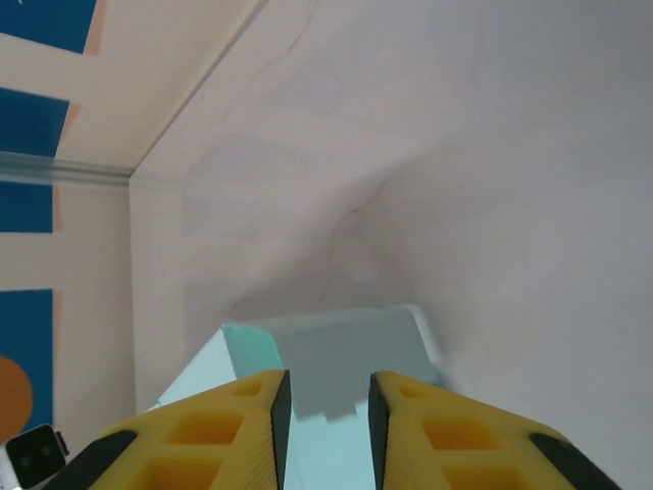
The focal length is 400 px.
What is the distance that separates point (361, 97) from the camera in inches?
10.94

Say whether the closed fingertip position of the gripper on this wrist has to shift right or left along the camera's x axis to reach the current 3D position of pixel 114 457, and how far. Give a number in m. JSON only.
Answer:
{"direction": "left", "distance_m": 0.031}

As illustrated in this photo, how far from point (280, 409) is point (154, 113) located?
657mm

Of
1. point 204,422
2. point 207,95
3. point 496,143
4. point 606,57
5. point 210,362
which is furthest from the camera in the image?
point 207,95

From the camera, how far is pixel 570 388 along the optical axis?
0.171 m

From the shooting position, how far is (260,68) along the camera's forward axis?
0.392m

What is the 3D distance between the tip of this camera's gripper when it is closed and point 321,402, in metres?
0.082

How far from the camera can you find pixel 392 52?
0.256 metres

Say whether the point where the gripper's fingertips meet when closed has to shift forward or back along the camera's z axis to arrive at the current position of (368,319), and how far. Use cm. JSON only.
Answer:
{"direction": "forward", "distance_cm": 10.9}

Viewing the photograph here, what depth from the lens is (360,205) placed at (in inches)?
10.92

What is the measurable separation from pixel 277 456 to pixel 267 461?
0.036 feet

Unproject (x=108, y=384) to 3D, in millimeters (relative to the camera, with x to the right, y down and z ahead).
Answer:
(-427, 275, 786)

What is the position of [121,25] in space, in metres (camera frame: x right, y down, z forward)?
(-0.224, -0.244, 0.440)

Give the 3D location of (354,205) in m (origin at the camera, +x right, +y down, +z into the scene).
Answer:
(0.021, -0.028, 0.282)

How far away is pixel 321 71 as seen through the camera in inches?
12.37

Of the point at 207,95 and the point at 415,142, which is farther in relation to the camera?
the point at 207,95

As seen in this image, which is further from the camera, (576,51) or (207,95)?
(207,95)

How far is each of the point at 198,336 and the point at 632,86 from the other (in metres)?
0.486

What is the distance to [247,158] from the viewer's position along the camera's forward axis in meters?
0.411

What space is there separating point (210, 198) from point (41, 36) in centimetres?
25.5

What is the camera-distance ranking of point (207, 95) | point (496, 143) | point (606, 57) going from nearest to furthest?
point (606, 57) < point (496, 143) < point (207, 95)

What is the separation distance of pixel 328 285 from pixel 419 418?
237mm

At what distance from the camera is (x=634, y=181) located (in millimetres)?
155

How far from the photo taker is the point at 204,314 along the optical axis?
49.5cm

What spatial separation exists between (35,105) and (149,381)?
468mm

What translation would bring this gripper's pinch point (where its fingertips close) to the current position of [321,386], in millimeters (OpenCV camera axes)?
(-2, 27, 78)

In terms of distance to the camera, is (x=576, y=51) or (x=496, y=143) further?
(x=496, y=143)
